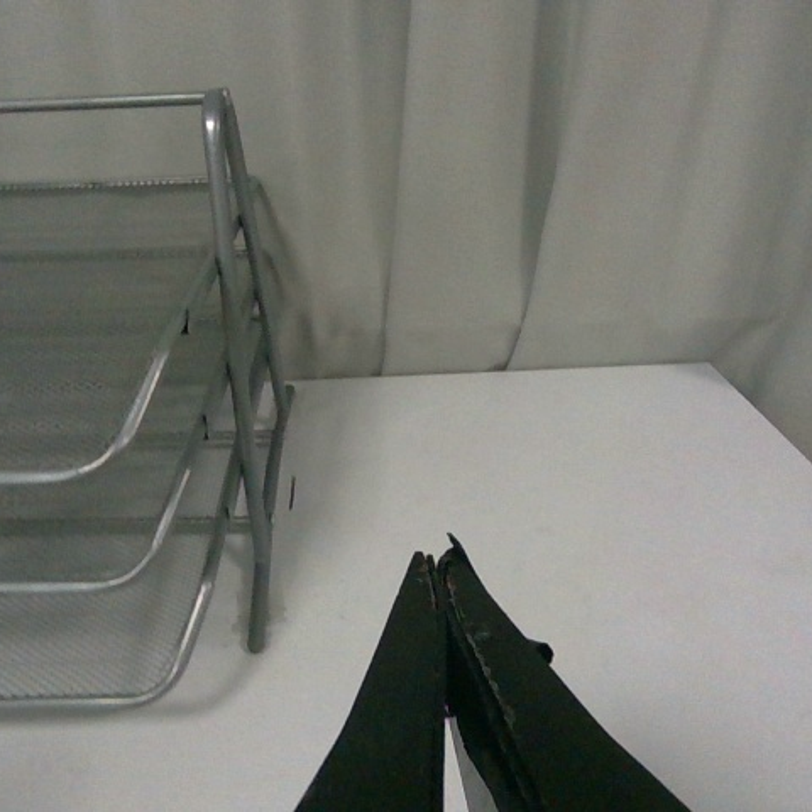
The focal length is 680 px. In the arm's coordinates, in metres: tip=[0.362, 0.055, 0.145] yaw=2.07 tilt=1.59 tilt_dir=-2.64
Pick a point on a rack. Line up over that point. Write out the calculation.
Rack: pixel (75, 438)
Spot straight below the gripper: below the image
Gap right in the image ≈ -0.126 m
Gap up in the image ≈ 0.162 m
Image right, in the arm's axes = (cos(yaw), sin(yaw)) = (cos(2.07), sin(2.07)) = (-0.479, 0.878)
Image up, in the arm's axes = (-sin(yaw), cos(yaw)) = (-0.878, -0.479)
Move = gap right × image right + gap up × image up = -0.126 × (-0.479, 0.878) + 0.162 × (-0.878, -0.479) = (-0.082, -0.188) m
Target = tip + move = (0.362, 0.055) + (-0.082, -0.188) = (0.280, -0.133) m
Distance to move = √((-0.082)² + (-0.188)²) = 0.205 m
Lined up before moving (within 0.02 m)? 0.205 ≥ 0.02, so no
